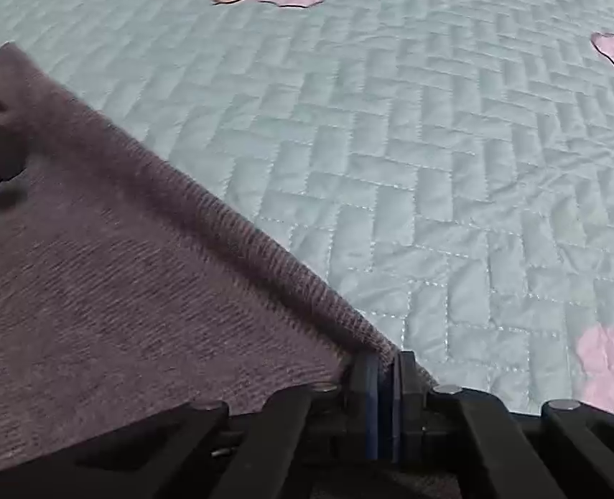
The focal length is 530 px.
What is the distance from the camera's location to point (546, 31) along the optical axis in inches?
12.31

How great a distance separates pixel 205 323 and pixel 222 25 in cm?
20.1

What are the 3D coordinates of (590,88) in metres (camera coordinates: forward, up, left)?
(0.275, 0.097, -0.166)

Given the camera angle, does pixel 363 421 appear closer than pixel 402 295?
Yes

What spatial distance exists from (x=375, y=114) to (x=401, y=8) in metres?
0.115

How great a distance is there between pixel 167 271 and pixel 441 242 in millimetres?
101

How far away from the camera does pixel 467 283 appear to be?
0.188 metres

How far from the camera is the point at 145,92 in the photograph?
24.8 cm

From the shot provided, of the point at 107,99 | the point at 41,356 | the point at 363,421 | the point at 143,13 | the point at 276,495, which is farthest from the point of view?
the point at 143,13

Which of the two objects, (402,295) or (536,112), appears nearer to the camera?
(402,295)

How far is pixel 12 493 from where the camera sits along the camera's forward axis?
60 millimetres

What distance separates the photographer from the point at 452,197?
21.4cm

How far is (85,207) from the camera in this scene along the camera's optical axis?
0.189 meters

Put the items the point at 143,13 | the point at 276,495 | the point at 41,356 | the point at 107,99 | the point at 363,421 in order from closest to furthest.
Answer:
the point at 276,495 < the point at 363,421 < the point at 41,356 < the point at 107,99 < the point at 143,13

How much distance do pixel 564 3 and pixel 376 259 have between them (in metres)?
0.300

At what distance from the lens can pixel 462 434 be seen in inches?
3.36

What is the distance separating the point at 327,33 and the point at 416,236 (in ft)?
0.491

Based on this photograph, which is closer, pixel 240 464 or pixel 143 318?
pixel 240 464

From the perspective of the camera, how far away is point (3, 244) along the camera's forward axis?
0.178 metres

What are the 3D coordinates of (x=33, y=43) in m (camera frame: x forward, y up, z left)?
(0.274, 0.120, 0.169)

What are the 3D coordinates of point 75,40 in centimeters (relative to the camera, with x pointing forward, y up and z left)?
(27.6, 11.9, 14.0)

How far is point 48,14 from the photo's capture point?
0.966 ft

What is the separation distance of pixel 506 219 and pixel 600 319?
57 millimetres
